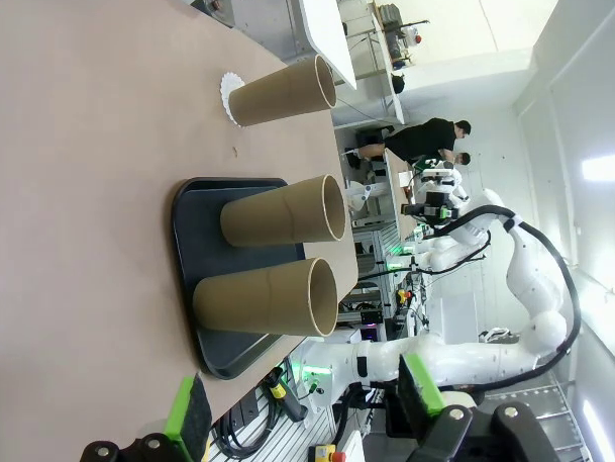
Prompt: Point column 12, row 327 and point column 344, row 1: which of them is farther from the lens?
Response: Point column 344, row 1

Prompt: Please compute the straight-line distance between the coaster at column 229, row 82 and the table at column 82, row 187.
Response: About 34.0 centimetres

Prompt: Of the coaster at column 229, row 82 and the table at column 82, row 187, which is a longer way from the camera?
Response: The coaster

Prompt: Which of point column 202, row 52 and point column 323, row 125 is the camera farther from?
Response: Point column 323, row 125

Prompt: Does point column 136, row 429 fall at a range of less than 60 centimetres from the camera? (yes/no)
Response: Yes

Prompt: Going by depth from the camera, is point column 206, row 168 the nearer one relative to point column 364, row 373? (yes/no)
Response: Yes

